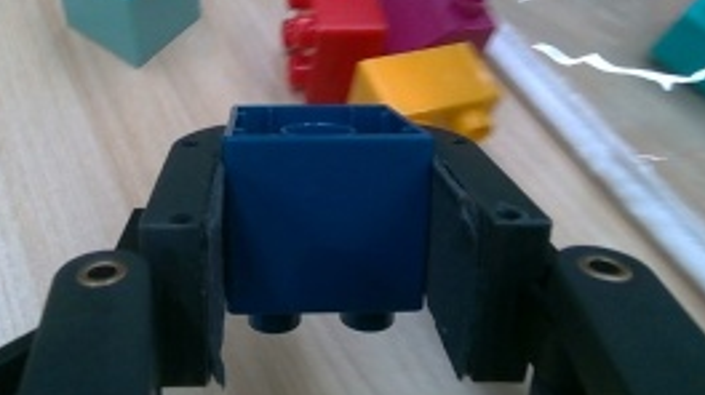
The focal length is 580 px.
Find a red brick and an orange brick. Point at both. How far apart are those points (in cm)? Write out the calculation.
Red brick: pixel (335, 22), depth ~ 15.5 cm
Orange brick: pixel (428, 89), depth ~ 14.3 cm
Difference in the image plane ~ 2.9 cm
Depth difference = 15.5 - 14.3 = 1.2 cm
Distance = sqrt(difference in the image plane**2 + depth difference**2) = sqrt(2.9**2 + 1.2**2) = 3.1 cm
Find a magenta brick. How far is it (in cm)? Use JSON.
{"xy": [433, 4], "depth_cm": 16.8}
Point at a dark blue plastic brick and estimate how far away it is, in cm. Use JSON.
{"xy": [327, 212], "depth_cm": 8.5}
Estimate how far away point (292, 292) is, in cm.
8.7
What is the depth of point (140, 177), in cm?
15.8
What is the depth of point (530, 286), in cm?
7.1
